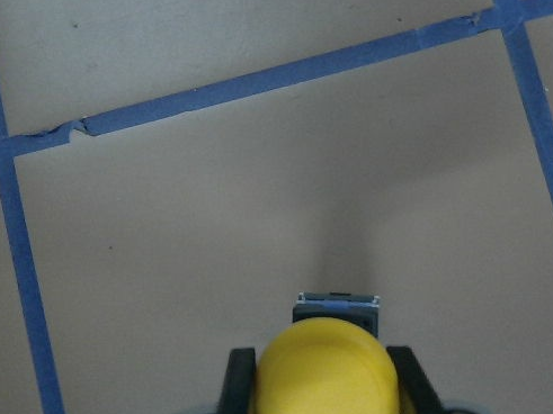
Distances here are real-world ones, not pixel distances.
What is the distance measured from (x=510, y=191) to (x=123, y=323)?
0.182 meters

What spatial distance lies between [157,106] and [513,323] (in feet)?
0.605

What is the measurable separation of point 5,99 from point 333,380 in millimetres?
211

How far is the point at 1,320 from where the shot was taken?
9.86 inches

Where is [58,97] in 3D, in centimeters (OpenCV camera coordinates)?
(-10.5, -5.3, 25.2)

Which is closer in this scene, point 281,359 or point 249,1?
point 281,359

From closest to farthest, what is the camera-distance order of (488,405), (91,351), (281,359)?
1. (281,359)
2. (488,405)
3. (91,351)

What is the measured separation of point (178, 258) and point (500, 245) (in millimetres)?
142

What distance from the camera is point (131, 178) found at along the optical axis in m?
0.245

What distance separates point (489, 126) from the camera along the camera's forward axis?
22.5 centimetres

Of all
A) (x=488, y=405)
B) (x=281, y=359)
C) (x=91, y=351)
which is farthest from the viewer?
(x=91, y=351)

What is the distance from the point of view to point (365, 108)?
0.232 meters

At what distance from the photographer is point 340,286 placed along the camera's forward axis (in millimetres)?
231

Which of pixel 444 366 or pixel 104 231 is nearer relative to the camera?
pixel 444 366

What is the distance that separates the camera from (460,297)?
224 millimetres

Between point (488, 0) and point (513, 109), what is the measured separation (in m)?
0.050

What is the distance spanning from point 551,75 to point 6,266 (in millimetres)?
263

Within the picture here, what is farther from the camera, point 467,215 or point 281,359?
point 467,215

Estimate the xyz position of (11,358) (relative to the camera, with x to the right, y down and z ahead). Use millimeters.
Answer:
(-124, 71, 249)

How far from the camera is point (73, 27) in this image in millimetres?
252

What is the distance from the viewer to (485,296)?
0.223m

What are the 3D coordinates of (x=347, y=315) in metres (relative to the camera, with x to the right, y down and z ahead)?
(0.026, 0.039, 0.191)

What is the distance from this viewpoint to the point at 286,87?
0.237 meters
